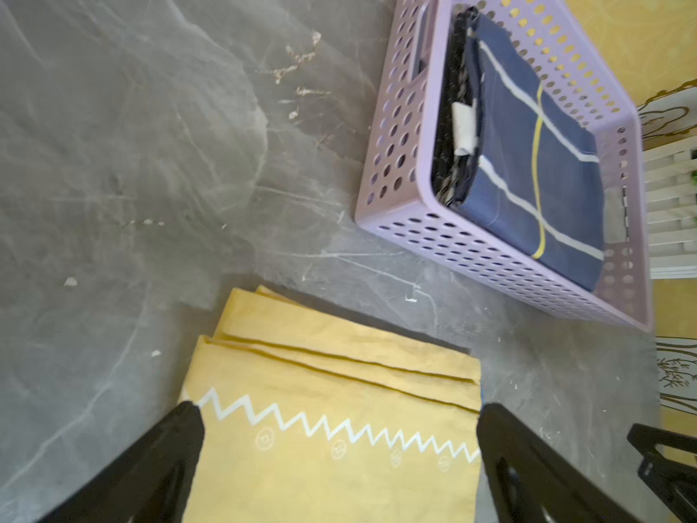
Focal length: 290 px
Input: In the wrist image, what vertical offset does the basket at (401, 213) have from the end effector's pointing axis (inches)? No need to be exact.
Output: 1 inch up
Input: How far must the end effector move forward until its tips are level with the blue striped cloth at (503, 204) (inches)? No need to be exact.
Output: 6 inches
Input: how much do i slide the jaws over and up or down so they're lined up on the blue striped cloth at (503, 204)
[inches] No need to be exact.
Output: 5 inches to the right, 1 inch up
